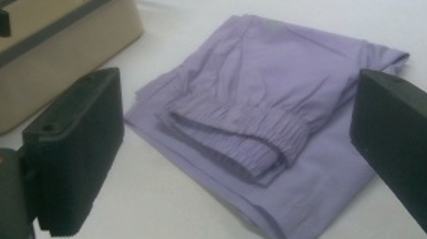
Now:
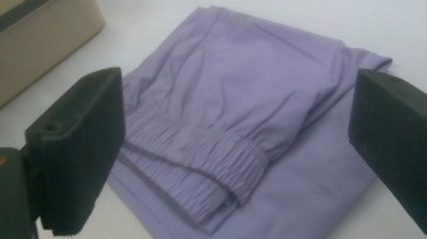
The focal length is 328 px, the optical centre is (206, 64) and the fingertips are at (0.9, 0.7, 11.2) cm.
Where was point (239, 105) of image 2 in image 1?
[280, 89]
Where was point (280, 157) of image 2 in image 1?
[318, 129]
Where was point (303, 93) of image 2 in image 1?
[336, 78]
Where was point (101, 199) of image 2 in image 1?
[160, 168]
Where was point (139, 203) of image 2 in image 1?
[195, 169]
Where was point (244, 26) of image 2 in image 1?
[276, 30]
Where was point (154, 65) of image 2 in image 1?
[199, 60]
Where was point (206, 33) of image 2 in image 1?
[242, 36]
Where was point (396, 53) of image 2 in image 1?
[412, 49]
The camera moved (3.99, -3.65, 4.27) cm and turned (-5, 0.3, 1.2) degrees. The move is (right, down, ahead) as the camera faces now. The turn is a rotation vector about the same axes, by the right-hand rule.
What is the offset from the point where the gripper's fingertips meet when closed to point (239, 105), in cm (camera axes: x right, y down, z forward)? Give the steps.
Same point in image 1: (280, 89)
Lens distortion: small
Corrected for the turn = (280, 89) rotated by (5, -0.3, -1.2) degrees = (278, 59)
Shift in y = 59 − 105 = -46 px
Pixels from centre = 59 − 64 = -5 px
Depth = (focal length × move down − pixels from centre × move ahead) / shift = (328 × (-3.65) − (-5) × 4.27) / (-46) = (-1197.2 − (-21.35)) / (-46) = -1175.85 / (-46) = 25.6 cm
Right of the camera = (x − centre x) × depth / focal length = (239 − 206) × 25.6 / 328 = 2.6 cm
Down from the camera = (y − centre y) × depth / focal length = (105 − 64) × 25.6 / 328 = 3.2 cm
Offset = (right, down, depth) − fingertips = (2.6, 3.2, 25.6) − (0.9, 0.7, 11.2) = (1.7, 2.5, 14.4) cm
Is that point where the fingertips would close? no
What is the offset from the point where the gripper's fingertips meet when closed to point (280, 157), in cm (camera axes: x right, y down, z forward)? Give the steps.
Same point in image 1: (318, 129)
Lens distortion: small
Corrected for the turn = (318, 129) rotated by (5, -0.3, -1.2) degrees = (316, 97)
Shift in y = 97 − 157 = -60 px
Pixels from centre = 97 − 64 = 33 px
Depth = (focal length × move down − pixels from centre × move ahead) / shift = (328 × (-3.65) − 33 × 4.27) / (-60) = (-1197.2 − 140.91) / (-60) = -1338.11 / (-60) = 22.3 cm
Right of the camera = (x − centre x) × depth / focal length = (280 − 206) × 22.3 / 328 = 5.0 cm
Down from the camera = (y − centre y) × depth / focal length = (157 − 64) × 22.3 / 328 = 6.3 cm
Offset = (right, down, depth) − fingertips = (5.0, 6.3, 22.3) − (0.9, 0.7, 11.2) = (4.1, 5.6, 11.1) cm
Is that point where the fingertips would close? no
